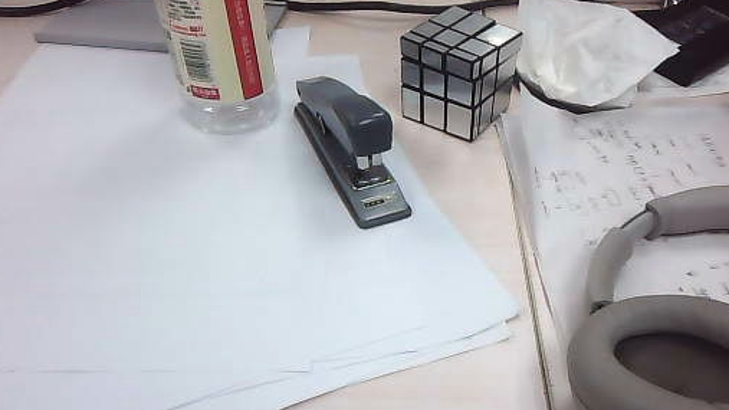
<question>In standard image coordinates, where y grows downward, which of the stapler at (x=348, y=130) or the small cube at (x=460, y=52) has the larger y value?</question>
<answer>the stapler</answer>
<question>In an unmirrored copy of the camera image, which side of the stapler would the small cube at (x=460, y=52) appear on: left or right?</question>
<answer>right</answer>
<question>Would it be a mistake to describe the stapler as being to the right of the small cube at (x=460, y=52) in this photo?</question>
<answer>yes</answer>
